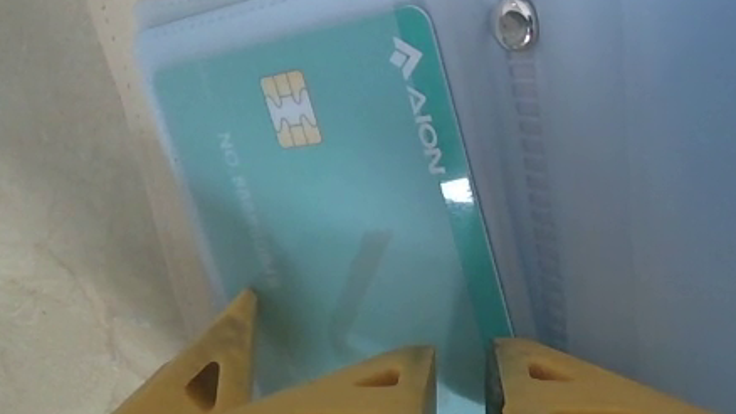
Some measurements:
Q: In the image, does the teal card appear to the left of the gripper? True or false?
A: True.
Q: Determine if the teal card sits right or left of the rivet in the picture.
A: left
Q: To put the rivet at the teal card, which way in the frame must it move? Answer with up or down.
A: down
